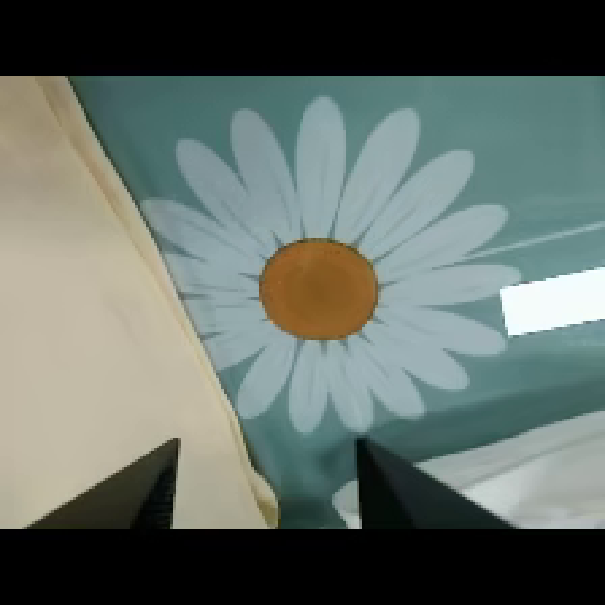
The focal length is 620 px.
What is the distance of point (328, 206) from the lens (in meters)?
0.180

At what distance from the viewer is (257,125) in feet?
0.554

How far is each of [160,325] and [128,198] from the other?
0.047 meters

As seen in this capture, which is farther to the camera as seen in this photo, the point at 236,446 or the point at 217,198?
the point at 236,446

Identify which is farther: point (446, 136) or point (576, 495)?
point (576, 495)

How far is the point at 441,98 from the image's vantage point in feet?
0.520

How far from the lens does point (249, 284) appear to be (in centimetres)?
20.0

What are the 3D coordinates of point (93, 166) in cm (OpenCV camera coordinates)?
(-5.0, -5.0, 18.2)

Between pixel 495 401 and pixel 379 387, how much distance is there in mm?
39

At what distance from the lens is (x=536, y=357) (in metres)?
0.200

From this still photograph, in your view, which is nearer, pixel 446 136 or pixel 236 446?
pixel 446 136

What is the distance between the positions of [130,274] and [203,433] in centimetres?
7.0

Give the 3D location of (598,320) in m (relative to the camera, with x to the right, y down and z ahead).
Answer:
(0.102, -0.005, 0.189)

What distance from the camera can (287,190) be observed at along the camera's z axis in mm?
179

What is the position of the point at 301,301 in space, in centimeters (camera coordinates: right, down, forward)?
(1.2, -1.1, 20.0)

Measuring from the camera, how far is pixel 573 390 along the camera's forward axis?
8.03 inches

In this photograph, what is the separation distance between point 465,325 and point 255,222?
74 mm

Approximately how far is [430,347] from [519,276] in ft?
0.117

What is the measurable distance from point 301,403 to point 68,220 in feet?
0.331

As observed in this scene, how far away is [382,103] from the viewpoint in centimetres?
16.1

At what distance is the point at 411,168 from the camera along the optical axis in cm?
17.0
